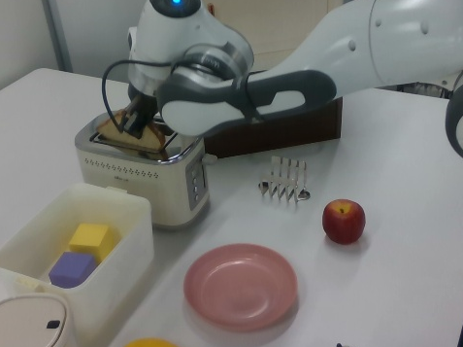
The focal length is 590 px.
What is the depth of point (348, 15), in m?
0.701
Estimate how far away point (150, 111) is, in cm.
99.1
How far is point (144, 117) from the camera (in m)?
1.029
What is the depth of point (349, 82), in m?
0.712
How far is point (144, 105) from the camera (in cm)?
97.8
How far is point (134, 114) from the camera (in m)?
1.009
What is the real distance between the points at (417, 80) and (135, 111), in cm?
48.2
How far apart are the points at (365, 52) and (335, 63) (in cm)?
3.7
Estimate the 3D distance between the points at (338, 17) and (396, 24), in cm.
7.8
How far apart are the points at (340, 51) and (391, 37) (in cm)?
6.1
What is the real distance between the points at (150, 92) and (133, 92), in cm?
4.9
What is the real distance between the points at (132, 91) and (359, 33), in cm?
41.8
